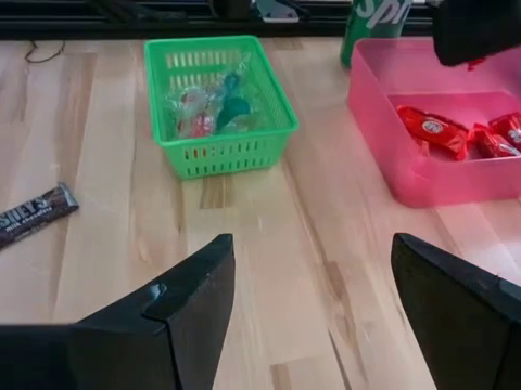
Suppose the red candy at pixel (430, 128) were carried across to the other side of the gripper. Would the gripper then be to the right of it, as the camera sees it?
Answer: Yes.
Panning a tight window horizontally from the green soda can at pixel (370, 17) toward the red-wrapped candy bar at pixel (495, 147): is that a pan to the left or right?
Answer: Right.
Starting your eye at the red-wrapped candy bar at pixel (495, 147) in the image and moving it to the green soda can at pixel (370, 17), does your gaze move left or right?
Answer: Left.
